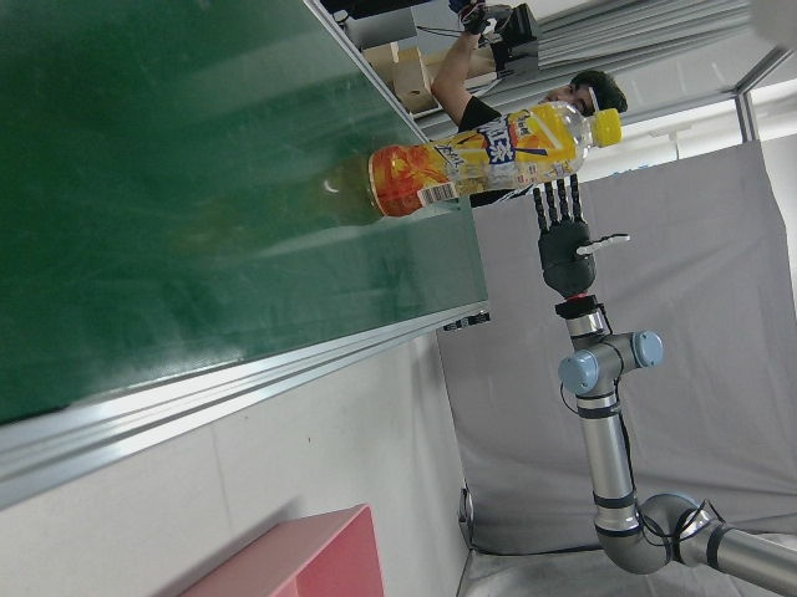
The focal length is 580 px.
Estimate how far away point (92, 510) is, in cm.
40.3
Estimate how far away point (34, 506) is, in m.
0.360
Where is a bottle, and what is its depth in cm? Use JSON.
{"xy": [532, 146], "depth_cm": 51.3}
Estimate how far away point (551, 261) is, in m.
1.242
